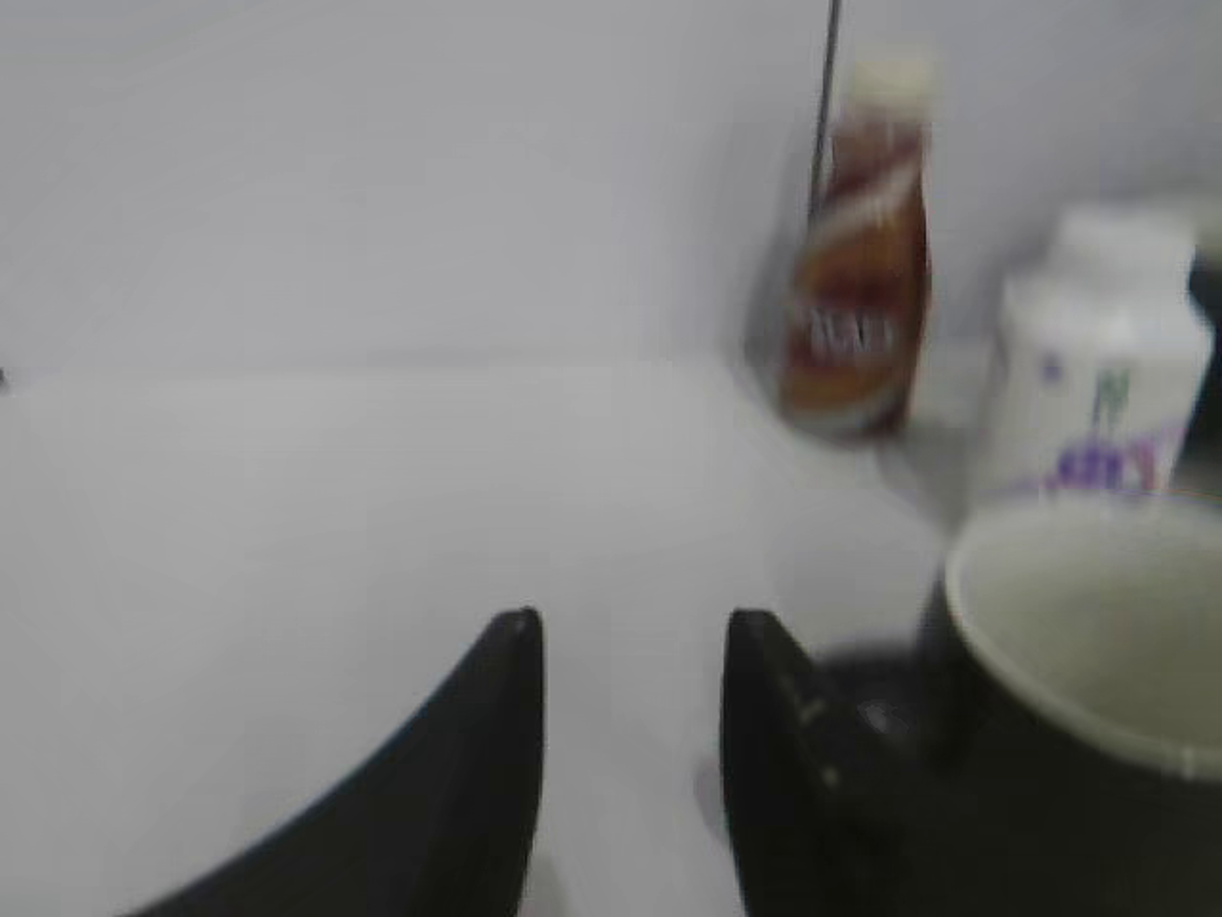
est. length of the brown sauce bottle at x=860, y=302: 14.7 centimeters
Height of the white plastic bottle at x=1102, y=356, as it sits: 11.6 centimeters
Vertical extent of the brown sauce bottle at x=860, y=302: 14.7 centimeters
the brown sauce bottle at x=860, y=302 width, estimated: 4.7 centimeters
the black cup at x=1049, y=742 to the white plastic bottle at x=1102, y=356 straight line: 15.2 centimeters
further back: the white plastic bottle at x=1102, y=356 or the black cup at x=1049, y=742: The white plastic bottle
